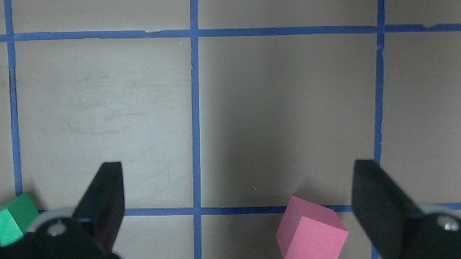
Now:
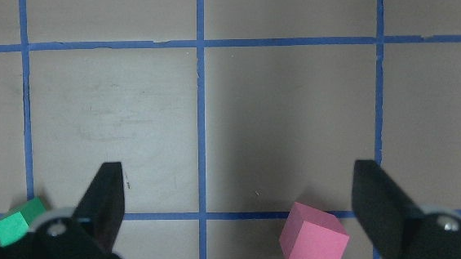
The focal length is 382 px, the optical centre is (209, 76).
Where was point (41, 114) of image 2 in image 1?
[28, 108]
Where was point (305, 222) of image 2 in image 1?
[303, 217]
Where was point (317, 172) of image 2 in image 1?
[315, 166]
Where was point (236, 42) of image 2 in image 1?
[231, 31]
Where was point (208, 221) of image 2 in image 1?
[203, 217]
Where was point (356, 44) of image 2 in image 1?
[356, 34]
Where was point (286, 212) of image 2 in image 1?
[283, 207]
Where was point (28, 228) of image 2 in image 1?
[18, 226]
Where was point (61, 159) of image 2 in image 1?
[50, 154]
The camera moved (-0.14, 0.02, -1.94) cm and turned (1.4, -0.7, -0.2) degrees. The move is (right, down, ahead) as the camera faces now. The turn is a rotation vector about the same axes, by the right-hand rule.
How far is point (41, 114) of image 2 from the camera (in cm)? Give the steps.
In image 1: (28, 108)
Lens distortion: small
Without the rotation = (28, 108) rotated by (-1.4, 0.7, 0.2) degrees = (33, 117)
Parallax in x = 33 − 41 = -8 px, too small to triangulate
Estimated depth ≈ 52.2 cm
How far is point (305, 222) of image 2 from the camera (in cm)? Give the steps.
In image 1: (303, 217)
Lens distortion: small
Without the rotation = (303, 217) rotated by (-1.4, 0.7, 0.2) degrees = (308, 229)
Parallax in y = 229 − 222 = 7 px, too small to triangulate
Estimated depth ≈ 46.1 cm
